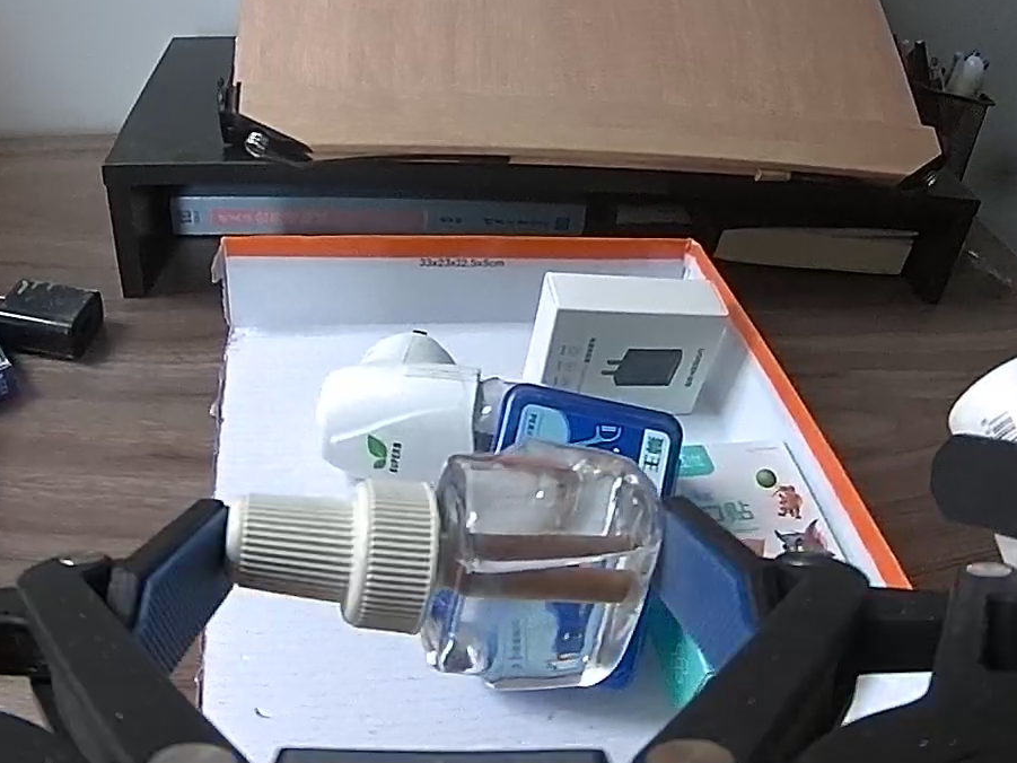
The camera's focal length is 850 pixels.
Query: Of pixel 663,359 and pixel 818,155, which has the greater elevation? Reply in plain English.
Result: The one that's higher is pixel 818,155.
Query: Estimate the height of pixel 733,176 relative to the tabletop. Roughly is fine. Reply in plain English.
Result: Pixel 733,176 is 3 inches above the tabletop.
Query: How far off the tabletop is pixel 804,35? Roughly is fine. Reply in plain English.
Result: Measured up from the tabletop, pixel 804,35 is at 5 inches.
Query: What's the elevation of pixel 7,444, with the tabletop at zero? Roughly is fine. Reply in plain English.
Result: Pixel 7,444 is 0 inches above the tabletop.
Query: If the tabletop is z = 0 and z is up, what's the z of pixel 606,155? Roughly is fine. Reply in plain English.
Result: Measured up from the tabletop, pixel 606,155 is at 4 inches.
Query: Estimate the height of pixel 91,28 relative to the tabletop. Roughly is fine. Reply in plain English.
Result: Relative to the tabletop, the height of pixel 91,28 is 3 inches.
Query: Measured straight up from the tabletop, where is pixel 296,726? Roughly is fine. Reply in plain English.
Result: Pixel 296,726 is 0 inches above the tabletop.
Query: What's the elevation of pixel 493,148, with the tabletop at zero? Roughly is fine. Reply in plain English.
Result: Relative to the tabletop, the height of pixel 493,148 is 4 inches.
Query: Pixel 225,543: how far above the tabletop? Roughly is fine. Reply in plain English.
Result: Pixel 225,543 is 6 inches above the tabletop.
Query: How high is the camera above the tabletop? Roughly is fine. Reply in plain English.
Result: The camera is 10 inches above the tabletop.
